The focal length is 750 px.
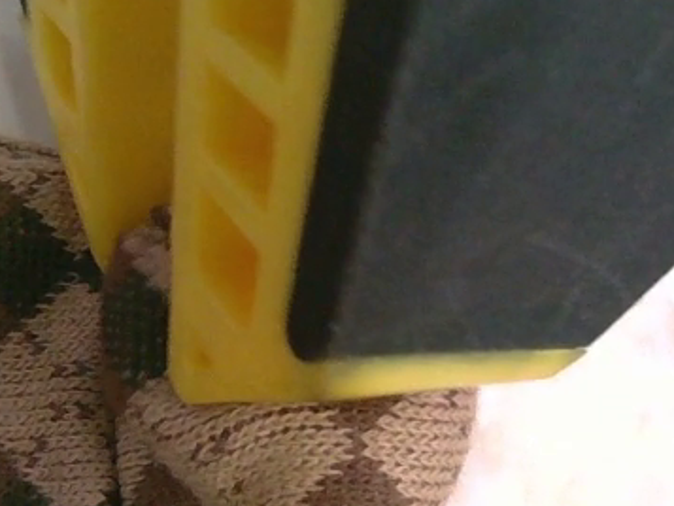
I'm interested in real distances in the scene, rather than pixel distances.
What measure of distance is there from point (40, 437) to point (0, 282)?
2.1cm

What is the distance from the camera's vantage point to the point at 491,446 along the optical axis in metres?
0.141

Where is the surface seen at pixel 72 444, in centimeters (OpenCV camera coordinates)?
(-3.5, 2.5, 9.5)

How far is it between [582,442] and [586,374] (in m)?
0.015

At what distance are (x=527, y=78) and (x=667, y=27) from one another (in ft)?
0.034

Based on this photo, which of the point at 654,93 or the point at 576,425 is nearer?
the point at 654,93

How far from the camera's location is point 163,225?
92 millimetres

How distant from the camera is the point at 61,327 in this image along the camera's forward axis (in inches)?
3.94

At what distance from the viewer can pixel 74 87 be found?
8.4 centimetres

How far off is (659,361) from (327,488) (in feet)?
0.405

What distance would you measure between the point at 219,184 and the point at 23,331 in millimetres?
53

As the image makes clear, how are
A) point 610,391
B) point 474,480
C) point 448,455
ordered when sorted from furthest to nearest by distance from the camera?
point 610,391 → point 474,480 → point 448,455

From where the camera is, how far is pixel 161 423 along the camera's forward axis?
83 mm

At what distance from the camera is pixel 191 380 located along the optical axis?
0.077 metres

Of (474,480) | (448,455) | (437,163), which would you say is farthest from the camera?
(474,480)

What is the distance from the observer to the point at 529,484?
14.3cm

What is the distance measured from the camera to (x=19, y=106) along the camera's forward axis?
11.5cm

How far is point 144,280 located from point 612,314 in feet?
0.166

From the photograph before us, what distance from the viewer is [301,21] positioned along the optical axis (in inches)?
1.74

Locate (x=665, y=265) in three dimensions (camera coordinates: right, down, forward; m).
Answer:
(0.030, 0.001, 0.068)

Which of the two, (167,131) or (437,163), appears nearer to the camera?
(437,163)

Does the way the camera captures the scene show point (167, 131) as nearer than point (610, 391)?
Yes

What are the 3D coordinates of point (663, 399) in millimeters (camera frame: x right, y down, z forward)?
(75, 34, 170)
